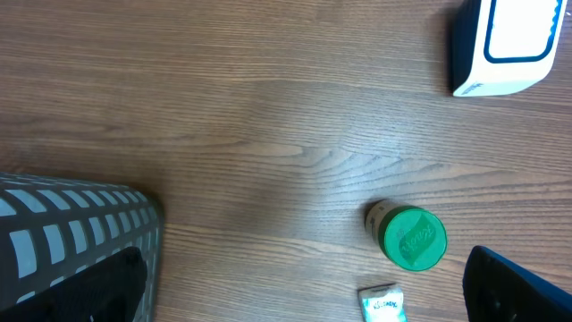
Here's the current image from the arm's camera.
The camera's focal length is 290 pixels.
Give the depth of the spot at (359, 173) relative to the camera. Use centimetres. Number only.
39
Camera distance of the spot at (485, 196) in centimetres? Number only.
38
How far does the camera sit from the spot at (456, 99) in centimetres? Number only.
38
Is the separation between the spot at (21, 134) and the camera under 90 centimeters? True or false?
true
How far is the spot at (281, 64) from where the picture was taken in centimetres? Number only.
39
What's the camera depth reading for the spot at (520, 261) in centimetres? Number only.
38
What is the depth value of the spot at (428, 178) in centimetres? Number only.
38
